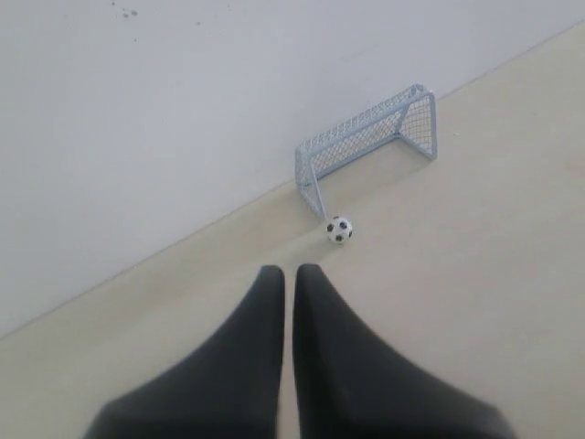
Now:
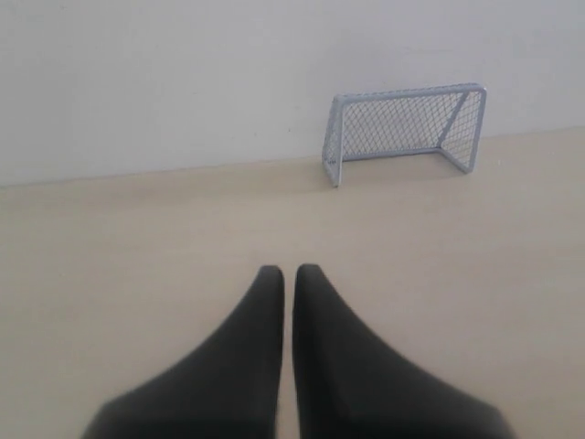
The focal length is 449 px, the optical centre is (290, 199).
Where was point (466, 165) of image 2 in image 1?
[429, 151]
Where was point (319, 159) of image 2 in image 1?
[294, 185]
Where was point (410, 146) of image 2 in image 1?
[372, 142]
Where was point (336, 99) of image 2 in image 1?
[299, 150]
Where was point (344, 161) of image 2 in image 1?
[317, 180]
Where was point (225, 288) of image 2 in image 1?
hidden
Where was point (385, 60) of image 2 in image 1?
[326, 79]
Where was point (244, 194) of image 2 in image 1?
[243, 260]
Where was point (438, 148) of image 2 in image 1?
[397, 134]
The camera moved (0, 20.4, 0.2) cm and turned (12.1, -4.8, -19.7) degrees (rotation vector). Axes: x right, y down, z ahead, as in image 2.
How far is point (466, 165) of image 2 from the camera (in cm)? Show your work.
In image 1: (429, 151)
Lens distortion: small
With the camera's turn undone = (429, 151) rotated by (-12.1, 4.8, 19.7) degrees = (465, 303)
Shift in y = 303 - 165 = 138 px
Pixels from centre = 303 - 199 = 104 px
Depth = (focal length × move down - pixels from centre × move ahead) / shift = (449 × 20.4 - 104 × 0.2) / 138 = (9159.6 - 20.8) / 138 = 9138.8 / 138 = 66.2 cm
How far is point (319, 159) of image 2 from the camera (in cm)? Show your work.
In image 1: (294, 185)
Lens distortion: small
With the camera's turn undone = (294, 185) rotated by (-12.1, 4.8, 19.7) degrees = (320, 288)
Shift in y = 288 - 159 = 129 px
Pixels from centre = 288 - 199 = 89 px
Depth = (focal length × move down - pixels from centre × move ahead) / shift = (449 × 20.4 - 89 × 0.2) / 129 = (9159.6 - 17.8) / 129 = 9141.8 / 129 = 70.9 cm
